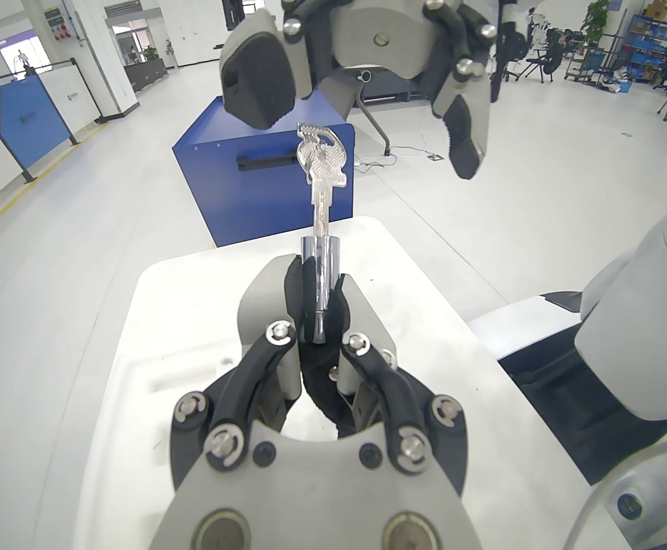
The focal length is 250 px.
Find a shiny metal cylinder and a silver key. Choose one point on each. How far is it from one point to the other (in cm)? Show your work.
Shiny metal cylinder: at (325, 249), depth ≈ 11.8 cm
Silver key: at (323, 161), depth ≈ 12.4 cm
Offset across the image ≈ 4.5 cm
Depth offset = 12.4 - 11.8 = 0.6 cm
Total distance = √(offset across the image² + depth offset²) = √(4.5² + 0.6²) = 4.5 cm
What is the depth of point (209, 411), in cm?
7.1
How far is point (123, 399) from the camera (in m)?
0.339
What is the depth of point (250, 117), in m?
0.156
